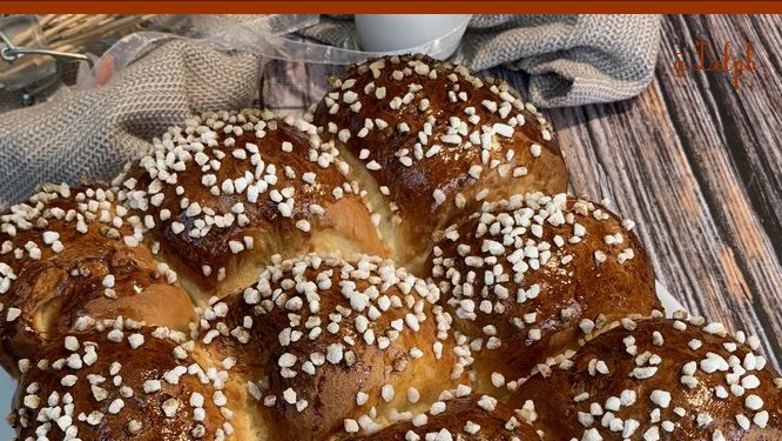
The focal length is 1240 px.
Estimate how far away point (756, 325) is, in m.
0.539
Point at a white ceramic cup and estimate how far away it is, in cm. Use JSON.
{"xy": [411, 33], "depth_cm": 58.8}
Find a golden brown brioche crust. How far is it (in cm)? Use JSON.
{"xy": [358, 403], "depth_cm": 42.6}
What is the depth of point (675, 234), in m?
0.564
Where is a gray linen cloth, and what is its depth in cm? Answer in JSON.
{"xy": [175, 92], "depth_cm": 56.0}
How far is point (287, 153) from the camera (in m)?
0.472
